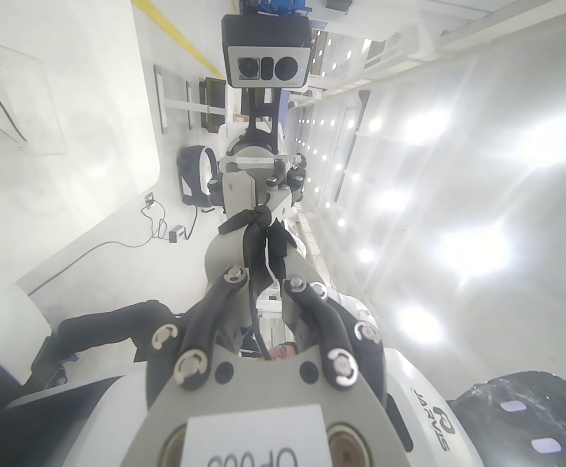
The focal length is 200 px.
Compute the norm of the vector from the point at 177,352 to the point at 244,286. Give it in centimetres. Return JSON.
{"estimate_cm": 4}

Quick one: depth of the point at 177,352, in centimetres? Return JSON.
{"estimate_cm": 7}

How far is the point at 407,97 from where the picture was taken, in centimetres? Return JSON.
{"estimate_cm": 448}

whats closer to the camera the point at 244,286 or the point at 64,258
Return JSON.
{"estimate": "point at 244,286"}

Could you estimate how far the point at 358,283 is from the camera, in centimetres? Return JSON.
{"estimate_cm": 544}

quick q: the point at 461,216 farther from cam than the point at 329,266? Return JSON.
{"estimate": false}

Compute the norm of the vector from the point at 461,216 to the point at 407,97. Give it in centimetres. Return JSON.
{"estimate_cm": 296}

